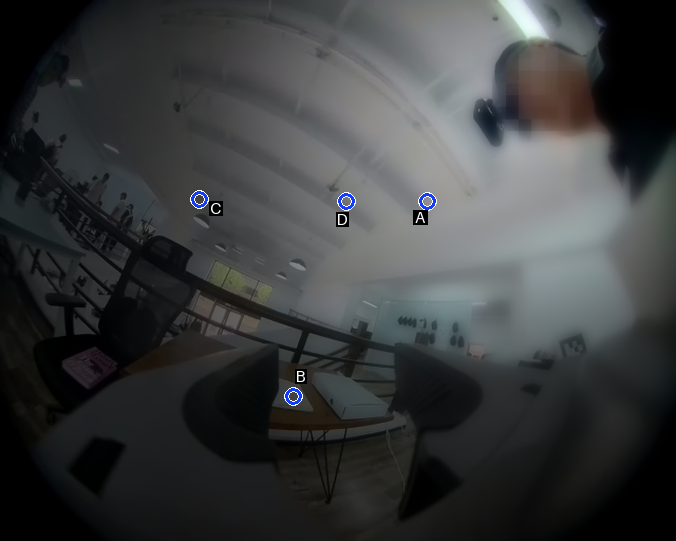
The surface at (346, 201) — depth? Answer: Somewhere near 3.76 m.
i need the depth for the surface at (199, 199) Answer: Close to 4.65 m.
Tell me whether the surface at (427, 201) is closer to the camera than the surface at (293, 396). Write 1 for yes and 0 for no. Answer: 0
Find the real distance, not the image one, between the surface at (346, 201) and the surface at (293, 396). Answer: About 3.92 m apart.
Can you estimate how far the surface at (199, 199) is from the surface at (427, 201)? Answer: Around 7.45 m.
